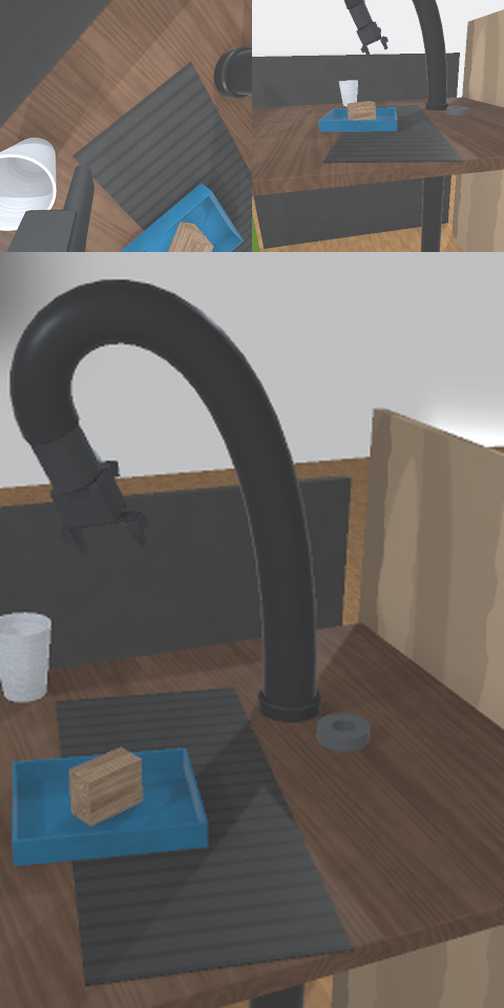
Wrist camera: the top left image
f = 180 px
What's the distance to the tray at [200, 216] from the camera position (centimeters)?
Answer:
39.0 cm
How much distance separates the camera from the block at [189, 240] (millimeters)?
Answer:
342 mm
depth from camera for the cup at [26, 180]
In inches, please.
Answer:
10.4 in
